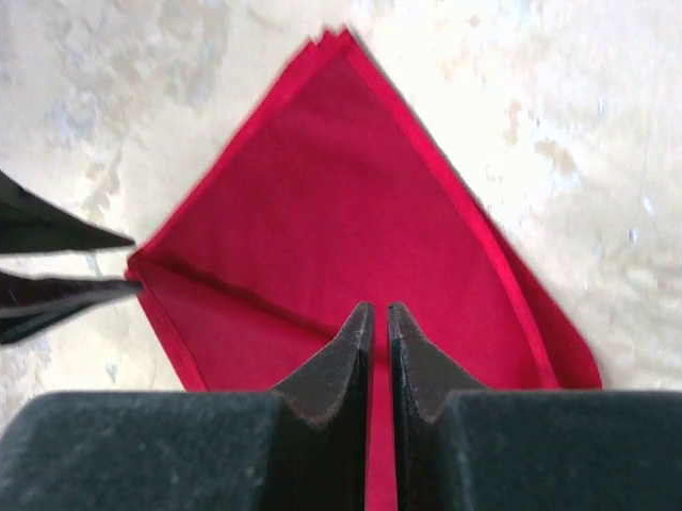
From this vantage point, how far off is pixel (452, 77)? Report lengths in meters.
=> 0.216 m.
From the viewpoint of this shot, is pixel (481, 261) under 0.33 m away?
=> Yep.
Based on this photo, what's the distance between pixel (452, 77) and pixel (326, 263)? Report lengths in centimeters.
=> 11.7 cm.
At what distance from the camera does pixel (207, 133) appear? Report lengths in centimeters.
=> 31.3 cm.
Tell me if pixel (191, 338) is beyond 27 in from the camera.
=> Nope.
